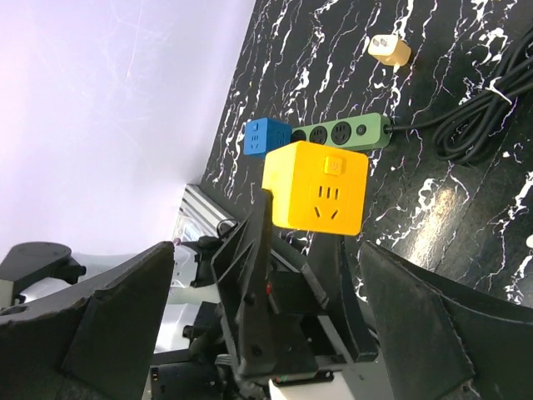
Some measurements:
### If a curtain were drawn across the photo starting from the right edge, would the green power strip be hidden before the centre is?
yes

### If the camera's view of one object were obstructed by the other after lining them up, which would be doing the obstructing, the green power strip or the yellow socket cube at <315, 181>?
the yellow socket cube

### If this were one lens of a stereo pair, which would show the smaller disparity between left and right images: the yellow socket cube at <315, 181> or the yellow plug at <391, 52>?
the yellow plug

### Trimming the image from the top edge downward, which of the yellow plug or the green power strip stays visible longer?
the green power strip

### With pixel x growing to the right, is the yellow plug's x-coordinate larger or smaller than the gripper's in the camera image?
larger

